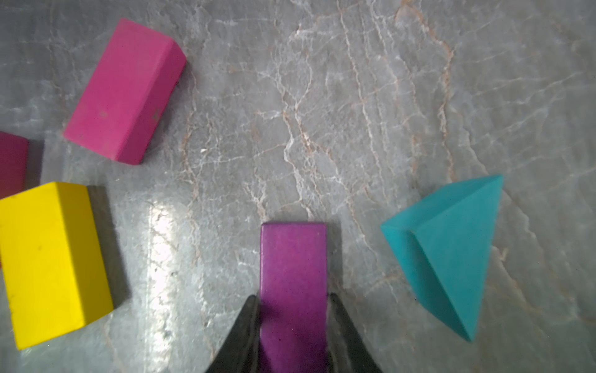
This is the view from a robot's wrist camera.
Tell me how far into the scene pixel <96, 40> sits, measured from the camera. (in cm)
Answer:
11.5
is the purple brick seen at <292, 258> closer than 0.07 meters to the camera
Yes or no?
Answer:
no
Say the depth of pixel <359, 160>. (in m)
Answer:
0.108
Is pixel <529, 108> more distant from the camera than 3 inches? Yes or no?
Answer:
yes
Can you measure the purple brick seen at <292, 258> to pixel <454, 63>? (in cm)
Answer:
12.9
